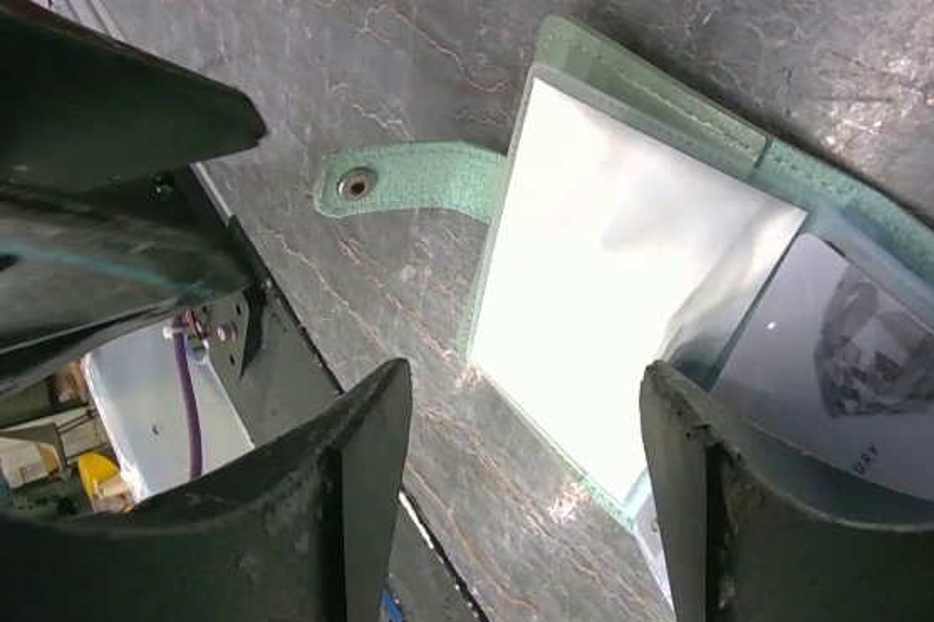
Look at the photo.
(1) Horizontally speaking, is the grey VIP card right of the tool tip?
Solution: yes
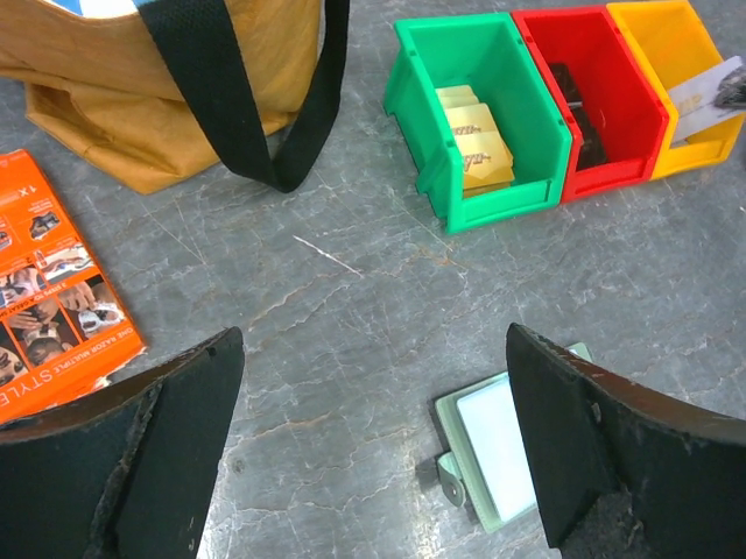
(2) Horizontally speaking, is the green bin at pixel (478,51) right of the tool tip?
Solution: yes
